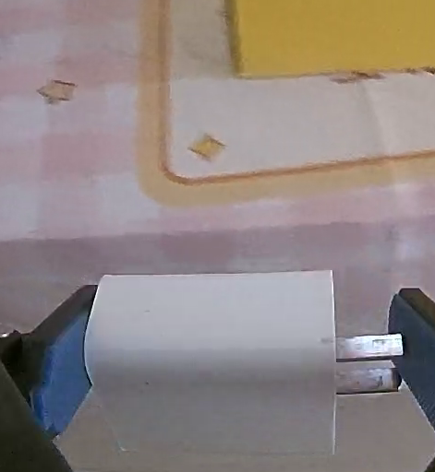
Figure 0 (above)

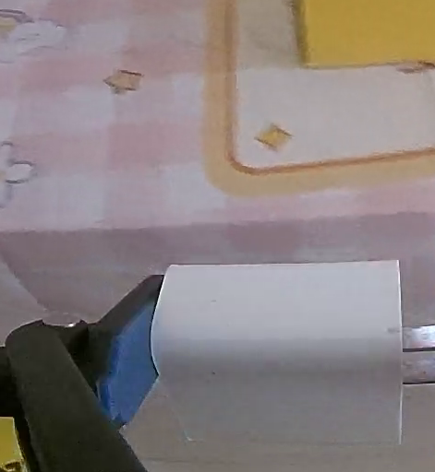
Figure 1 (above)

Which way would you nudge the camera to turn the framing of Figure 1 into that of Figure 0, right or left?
right

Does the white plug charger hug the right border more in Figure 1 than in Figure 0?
yes

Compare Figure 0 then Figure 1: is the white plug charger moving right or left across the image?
right

